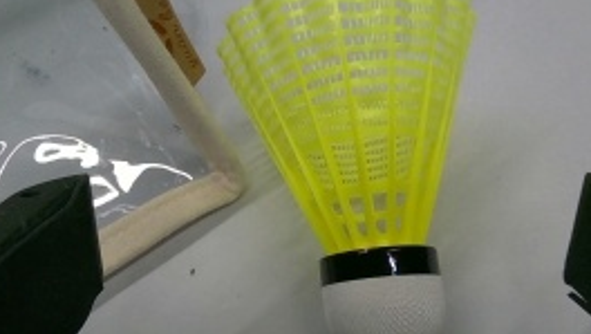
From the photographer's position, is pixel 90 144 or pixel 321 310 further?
pixel 90 144

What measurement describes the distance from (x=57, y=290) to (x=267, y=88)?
5.9 centimetres

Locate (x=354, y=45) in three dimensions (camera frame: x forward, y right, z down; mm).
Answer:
(103, 12, -25)

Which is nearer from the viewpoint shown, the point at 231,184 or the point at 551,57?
the point at 231,184

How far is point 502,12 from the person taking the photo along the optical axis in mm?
176

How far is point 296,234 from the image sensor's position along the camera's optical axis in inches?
5.13

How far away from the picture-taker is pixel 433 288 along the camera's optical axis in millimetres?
98

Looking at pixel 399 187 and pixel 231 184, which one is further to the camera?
pixel 231 184

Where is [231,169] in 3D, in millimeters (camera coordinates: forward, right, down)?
(135, -18, 1)

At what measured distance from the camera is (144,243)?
0.127 m

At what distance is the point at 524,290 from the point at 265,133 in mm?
74

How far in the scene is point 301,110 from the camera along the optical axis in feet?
0.346

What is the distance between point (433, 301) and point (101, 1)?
9.6 cm

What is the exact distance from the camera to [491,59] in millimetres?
163

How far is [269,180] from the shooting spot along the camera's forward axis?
0.141 m

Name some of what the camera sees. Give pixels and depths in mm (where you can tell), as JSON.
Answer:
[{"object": "shuttlecock", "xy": [366, 146], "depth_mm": 102}, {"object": "small brown tag", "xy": [164, 23]}]

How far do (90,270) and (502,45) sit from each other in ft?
0.482

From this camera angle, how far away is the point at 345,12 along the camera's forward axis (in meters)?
0.103
